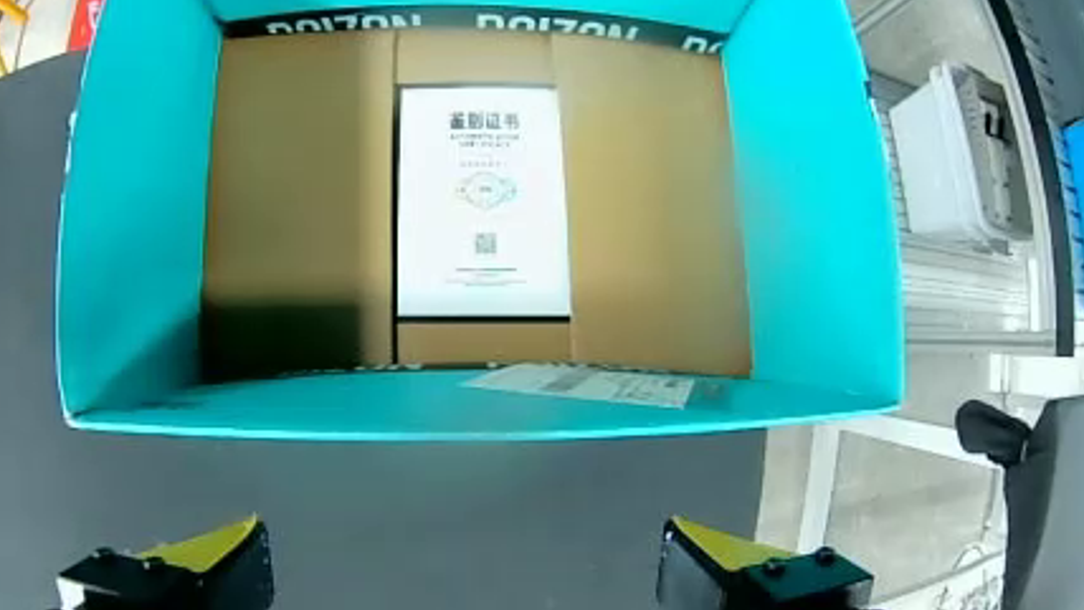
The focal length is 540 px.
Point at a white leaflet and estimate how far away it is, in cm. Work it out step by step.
Pixel: (479, 198)
Edge pixels: (396, 203), (563, 203)
Apparent size = 563 − 396 = 167 px
Physical size ≈ 11.2 cm
Depth = focal length × physical size / apparent size = 540 × 11.2 / 167 = 36.2 cm
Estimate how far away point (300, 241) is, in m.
0.345
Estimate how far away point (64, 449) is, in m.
0.346
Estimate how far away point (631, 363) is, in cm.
34.6
